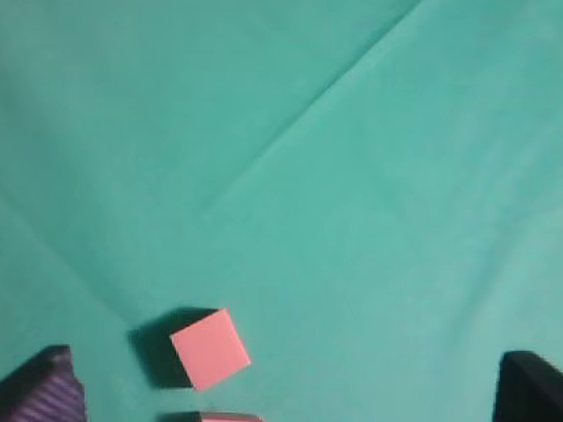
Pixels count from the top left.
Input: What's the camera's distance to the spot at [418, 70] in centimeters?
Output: 39.0 cm.
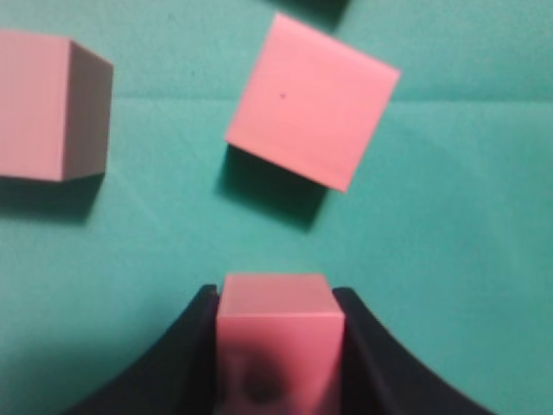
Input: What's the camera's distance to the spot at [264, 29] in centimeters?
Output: 11.9 cm.
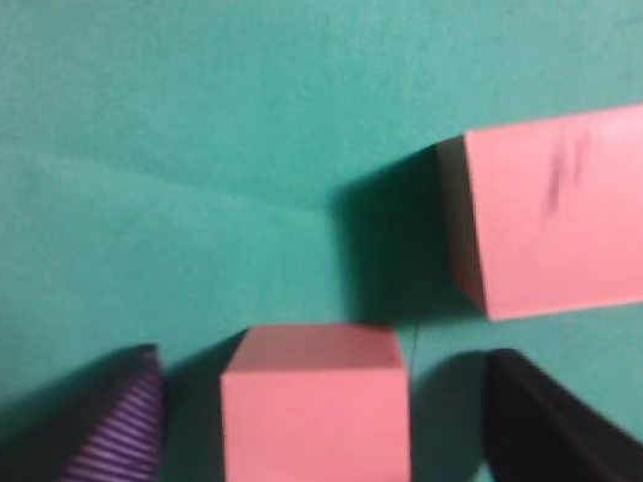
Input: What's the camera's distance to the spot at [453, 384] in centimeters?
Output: 13.1 cm.
